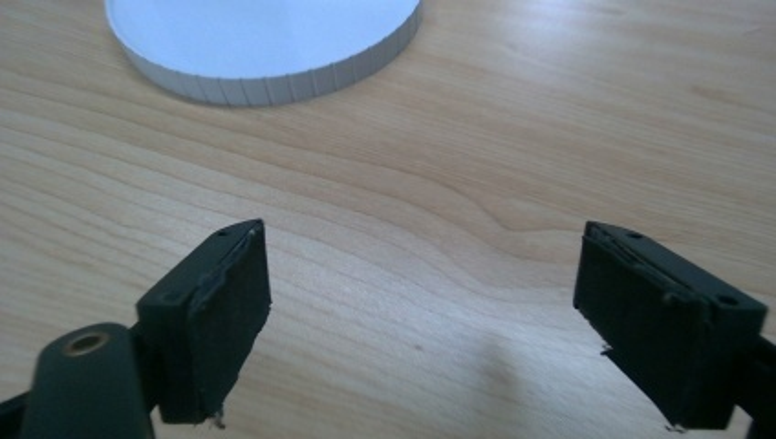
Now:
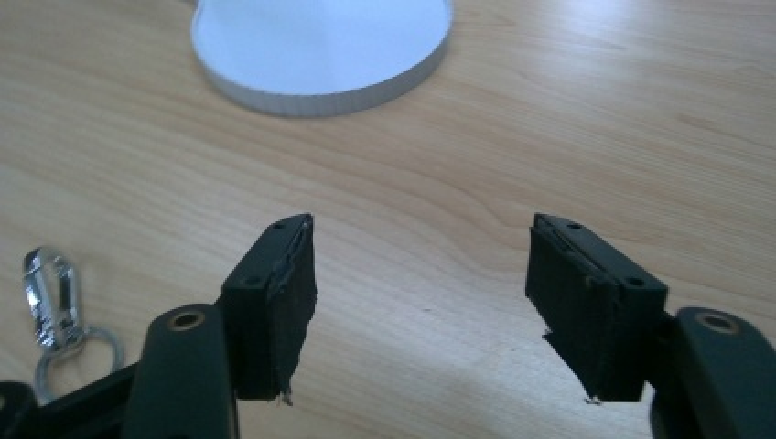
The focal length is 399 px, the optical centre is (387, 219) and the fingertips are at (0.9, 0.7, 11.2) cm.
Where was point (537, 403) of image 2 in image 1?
out of view
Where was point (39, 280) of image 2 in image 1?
out of view
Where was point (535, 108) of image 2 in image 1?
[528, 85]
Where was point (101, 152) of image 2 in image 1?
out of view
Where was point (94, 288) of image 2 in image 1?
out of view
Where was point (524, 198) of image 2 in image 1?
[526, 194]
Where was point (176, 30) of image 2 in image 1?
[87, 4]
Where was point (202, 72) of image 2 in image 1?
[121, 54]
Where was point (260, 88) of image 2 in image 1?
[194, 72]
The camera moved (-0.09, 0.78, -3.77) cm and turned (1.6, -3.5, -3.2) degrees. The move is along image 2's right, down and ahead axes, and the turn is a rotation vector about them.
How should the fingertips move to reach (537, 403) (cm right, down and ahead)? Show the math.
Match in image 1: out of view, so can't triangulate
Depth ≈ 14.6 cm
Right of the camera = (x − centre x) × depth / focal length = (537 − 387) × 14.6 / 399 = 5.5 cm
Down from the camera = (y − centre y) × depth / focal length = (403 − 219) × 14.6 / 399 = 6.7 cm
Offset = (right, down, depth) − fingertips = (5.5, 6.7, 14.6) − (0.9, 0.7, 11.2) = (4.6, 6.0, 3.4) cm
Is that point where the fingertips would close? no
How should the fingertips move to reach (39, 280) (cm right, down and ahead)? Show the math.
Match in image 1: out of view, so can't triangulate
Depth ≈ 15.6 cm
Right of the camera = (x − centre x) × depth / focal length = (39 − 387) × 15.6 / 399 = -13.6 cm
Down from the camera = (y − centre y) × depth / focal length = (280 − 219) × 15.6 / 399 = 2.4 cm
Offset = (right, down, depth) − fingertips = (-13.6, 2.4, 15.6) − (0.9, 0.7, 11.2) = (-14.5, 1.7, 4.4) cm
Is that point where the fingertips would close? no
